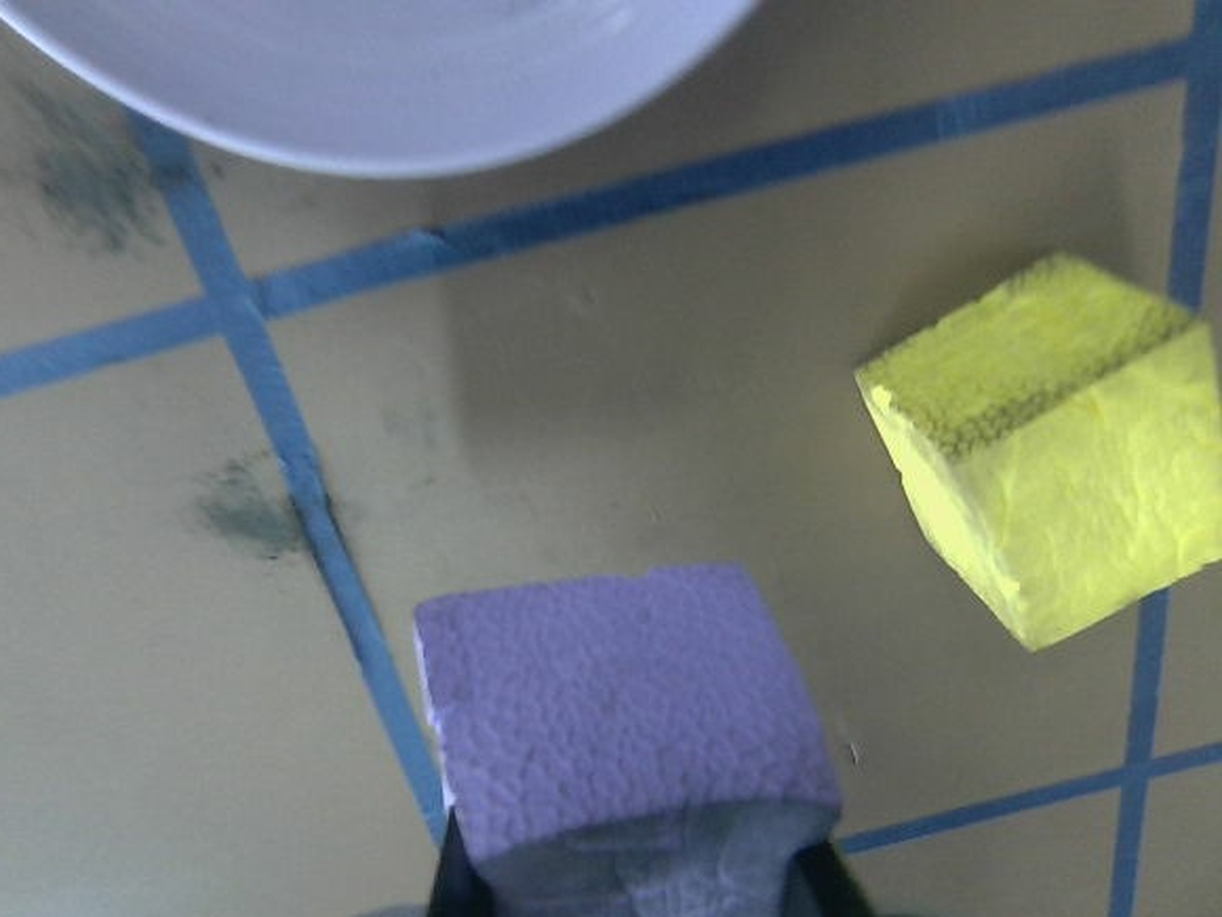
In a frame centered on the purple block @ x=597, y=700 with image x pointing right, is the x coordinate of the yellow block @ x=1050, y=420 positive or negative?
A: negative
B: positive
B
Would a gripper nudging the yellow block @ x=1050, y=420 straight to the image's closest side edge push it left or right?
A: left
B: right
B
